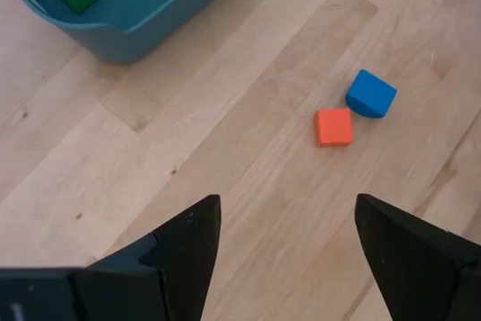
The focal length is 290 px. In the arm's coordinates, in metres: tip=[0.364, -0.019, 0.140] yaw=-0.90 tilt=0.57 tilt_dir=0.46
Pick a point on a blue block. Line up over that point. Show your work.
Blue block: at (371, 92)
Where the gripper would land: (251, 218)
Error right in the image: about 0.101 m
Error up in the image: about 0.105 m
Image right, in the arm's axes = (cos(yaw), sin(yaw)) = (cos(-0.90), sin(-0.90)) = (0.622, -0.783)
Image up, in the arm's axes = (-sin(yaw), cos(yaw)) = (0.783, 0.622)
Move = error right * image right + error up * image up = 0.101 * (0.622, -0.783) + 0.105 * (0.783, 0.622) = (0.145, -0.014) m
New position = tip + move = (0.364, -0.019) + (0.145, -0.014) = (0.509, -0.033) m
Distance to move = sqrt(0.145^2 + (-0.014)^2) = 0.146 m
Already lined up (within 0.02 m)? 0.146 >= 0.02, so no
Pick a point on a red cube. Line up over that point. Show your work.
Red cube: at (335, 127)
Where the gripper would land: (251, 218)
Error right in the image: about 0.070 m
Error up in the image: about 0.075 m
Image right, in the arm's axes = (cos(yaw), sin(yaw)) = (cos(-0.90), sin(-0.90)) = (0.622, -0.783)
Image up, in the arm's axes = (-sin(yaw), cos(yaw)) = (0.783, 0.622)
Move = error right * image right + error up * image up = 0.070 * (0.622, -0.783) + 0.075 * (0.783, 0.622) = (0.102, -0.008) m
New position = tip + move = (0.364, -0.019) + (0.102, -0.008) = (0.466, -0.027) m
Distance to move = sqrt(0.102^2 + (-0.008)^2) = 0.102 m
Already lined up (within 0.02 m)? 0.102 >= 0.02, so no
